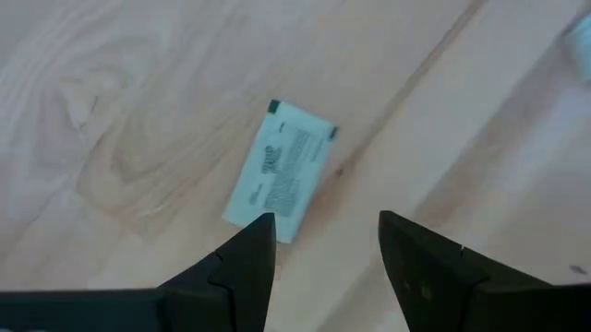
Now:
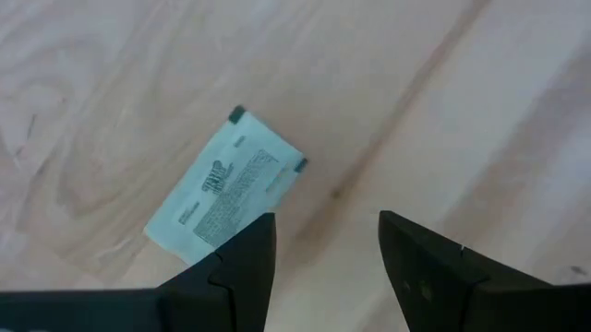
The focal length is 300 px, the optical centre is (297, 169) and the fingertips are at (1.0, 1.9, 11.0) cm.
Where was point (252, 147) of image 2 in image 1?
[292, 129]
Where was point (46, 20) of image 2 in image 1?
[112, 19]
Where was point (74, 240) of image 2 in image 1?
[123, 202]
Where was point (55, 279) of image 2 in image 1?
[105, 235]
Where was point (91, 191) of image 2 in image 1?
[140, 161]
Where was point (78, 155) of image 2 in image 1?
[130, 131]
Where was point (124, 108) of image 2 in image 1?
[172, 93]
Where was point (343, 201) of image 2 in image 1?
[350, 176]
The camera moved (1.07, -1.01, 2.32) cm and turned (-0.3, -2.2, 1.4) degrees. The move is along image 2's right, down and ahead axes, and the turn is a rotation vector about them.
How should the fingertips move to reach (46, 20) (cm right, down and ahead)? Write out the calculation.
Match in image 1: (112, 19)
Lens distortion: small
Corrected for the turn = (112, 19) rotated by (0.3, 2.2, -1.4) degrees = (124, 25)
Disparity in x = 124 − 46 = 78 px
Pixels from centre = 124 − 297 = -173 px
Depth = (focal length × move right − pixels from centre × move ahead) / disparity = (300 × 1.07 − (-173) × 2.32) / 78 = (321 − (-401.36)) / 78 = 722.36 / 78 = 9.3 cm
Right of the camera ≈ -7.9 cm
Down from the camera ≈ -4.7 cm
Offset = (right, down, depth) − fingertips = (-7.9, -4.7, 9.3) − (1.0, 1.9, 11.0) = (-8.9, -6.6, -1.7) cm
Between the fingers? no
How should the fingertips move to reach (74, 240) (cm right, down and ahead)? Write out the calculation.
Match in image 1: (123, 202)
Lens distortion: small
Corrected for the turn = (123, 202) rotated by (0.3, 2.2, -1.4) degrees = (139, 204)
Disparity in x = 139 − 74 = 65 px
Pixels from centre = 139 − 297 = -158 px
Depth = (focal length × move right − pixels from centre × move ahead) / disparity = (300 × 1.07 − (-158) × 2.32) / 65 = (321 − (-366.56)) / 65 = 687.56 / 65 = 10.6 cm
Right of the camera = (x − centre x) × depth / focal length = (74 − 297) × 10.6 / 300 = -7.9 cm
Down from the camera = (y − centre y) × depth / focal length = (240 − 169) × 10.6 / 300 = 2.5 cm
Offset = (right, down, depth) − fingertips = (-7.9, 2.5, 10.6) − (1.0, 1.9, 11.0) = (-8.9, 0.6, -0.4) cm
Between the fingers? no
